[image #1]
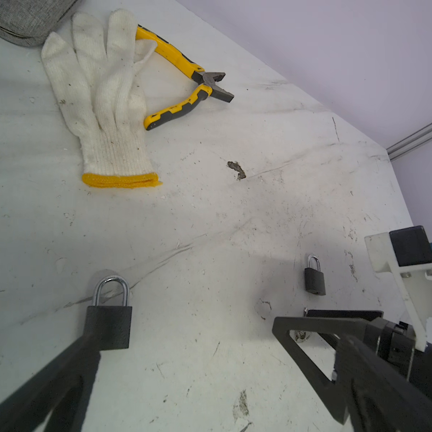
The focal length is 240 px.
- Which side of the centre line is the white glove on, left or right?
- Left
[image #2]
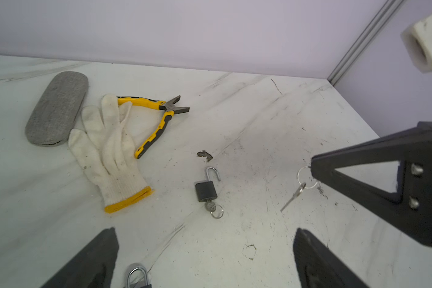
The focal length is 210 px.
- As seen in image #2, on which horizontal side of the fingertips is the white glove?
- Left
